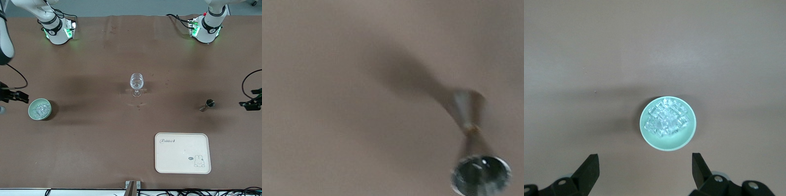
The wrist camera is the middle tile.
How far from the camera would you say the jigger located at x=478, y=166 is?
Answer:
31.2 centimetres
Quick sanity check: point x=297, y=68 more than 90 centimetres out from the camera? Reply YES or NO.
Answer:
NO
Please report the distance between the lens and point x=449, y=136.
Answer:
42.4 centimetres
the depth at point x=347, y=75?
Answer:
39.2 centimetres
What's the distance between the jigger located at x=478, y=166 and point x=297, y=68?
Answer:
20.2 centimetres
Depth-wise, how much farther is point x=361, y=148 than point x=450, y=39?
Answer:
7.3 centimetres
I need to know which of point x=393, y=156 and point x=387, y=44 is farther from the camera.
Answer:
point x=393, y=156
